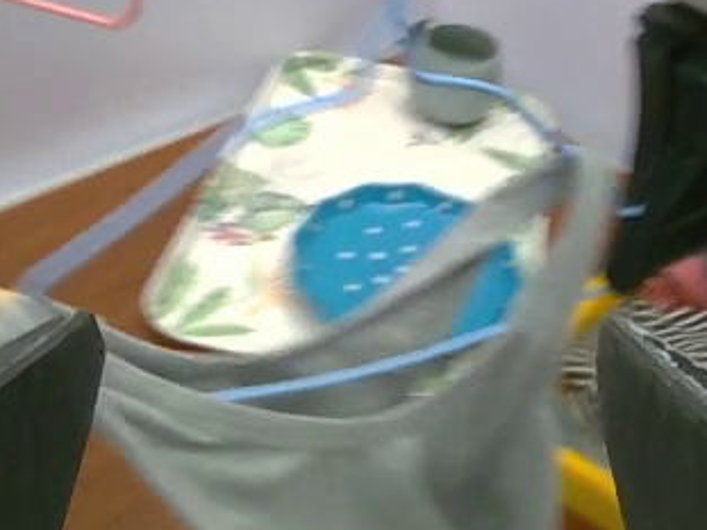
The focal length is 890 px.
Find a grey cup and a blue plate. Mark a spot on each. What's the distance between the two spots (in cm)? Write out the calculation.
Grey cup: pixel (448, 48), depth ≈ 94.3 cm
Blue plate: pixel (362, 237), depth ≈ 77.7 cm
Difference in the image plane ≈ 21.0 cm
Depth difference = 94.3 - 77.7 = 16.6 cm
Distance = √(difference in the image plane² + depth difference²) = √(21.0² + 16.6²) = 26.8 cm
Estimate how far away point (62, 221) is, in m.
0.77
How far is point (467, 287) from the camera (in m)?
0.38
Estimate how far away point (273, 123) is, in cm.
91.1
